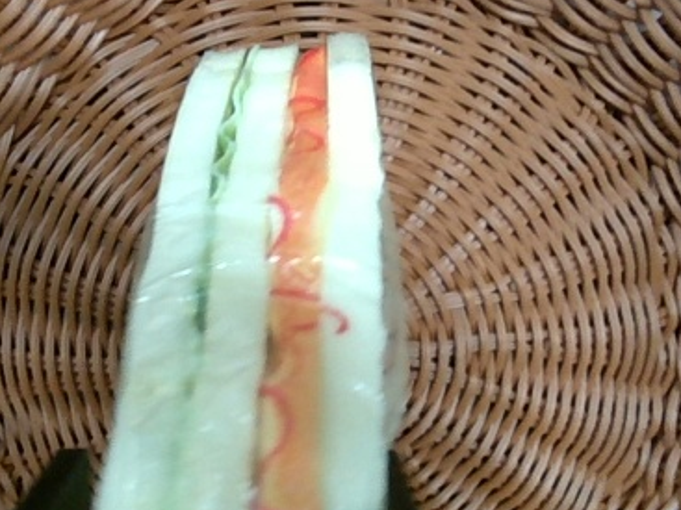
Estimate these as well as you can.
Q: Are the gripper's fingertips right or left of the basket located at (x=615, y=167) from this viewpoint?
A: Left
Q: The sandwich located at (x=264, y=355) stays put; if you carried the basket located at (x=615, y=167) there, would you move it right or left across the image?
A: Left
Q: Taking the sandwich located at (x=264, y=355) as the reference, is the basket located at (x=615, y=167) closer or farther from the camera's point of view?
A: Farther
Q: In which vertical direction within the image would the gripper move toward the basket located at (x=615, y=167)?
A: Up
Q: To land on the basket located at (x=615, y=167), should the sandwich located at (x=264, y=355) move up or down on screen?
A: Up
